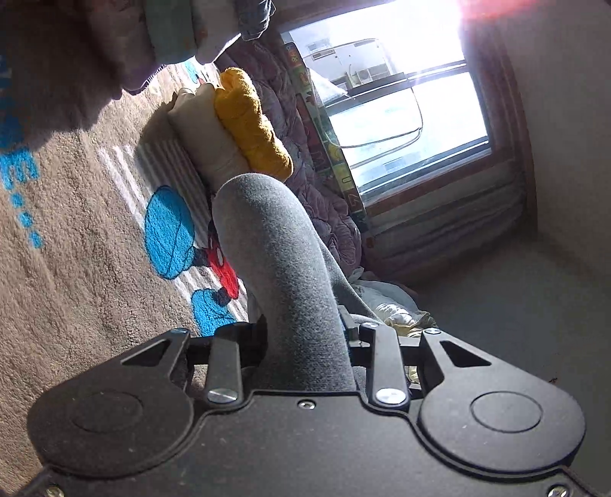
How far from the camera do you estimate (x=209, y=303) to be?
28.1cm

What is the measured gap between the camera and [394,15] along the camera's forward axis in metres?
1.395

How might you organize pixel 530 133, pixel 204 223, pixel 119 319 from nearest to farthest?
pixel 119 319 < pixel 204 223 < pixel 530 133

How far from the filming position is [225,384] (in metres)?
0.066

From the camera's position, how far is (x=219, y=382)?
0.217ft

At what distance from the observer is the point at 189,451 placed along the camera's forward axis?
4.1cm

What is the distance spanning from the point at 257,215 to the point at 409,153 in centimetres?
202.2

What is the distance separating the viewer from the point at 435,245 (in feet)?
6.609

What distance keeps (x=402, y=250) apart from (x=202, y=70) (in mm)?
1768

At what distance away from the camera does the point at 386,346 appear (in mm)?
87

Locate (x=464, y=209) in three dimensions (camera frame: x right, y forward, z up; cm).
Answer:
(120.6, 192.1, 28.0)

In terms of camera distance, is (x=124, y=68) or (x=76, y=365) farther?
(x=124, y=68)

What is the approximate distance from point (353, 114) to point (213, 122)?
155.8 centimetres

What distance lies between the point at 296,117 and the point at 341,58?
0.532 metres

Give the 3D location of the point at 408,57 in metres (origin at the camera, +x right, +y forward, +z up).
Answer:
(0.697, 1.544, 1.291)

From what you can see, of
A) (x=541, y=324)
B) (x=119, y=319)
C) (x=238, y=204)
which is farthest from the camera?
(x=541, y=324)

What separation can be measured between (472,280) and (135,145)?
230.1 cm

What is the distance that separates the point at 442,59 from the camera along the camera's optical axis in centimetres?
154.8

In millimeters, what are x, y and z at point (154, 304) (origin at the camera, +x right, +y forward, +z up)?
(-116, 194, -44)

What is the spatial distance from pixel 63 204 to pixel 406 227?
2031 mm

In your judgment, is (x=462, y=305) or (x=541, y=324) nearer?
(x=541, y=324)

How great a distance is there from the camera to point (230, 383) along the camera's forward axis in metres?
0.066

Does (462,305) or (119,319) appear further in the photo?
(462,305)
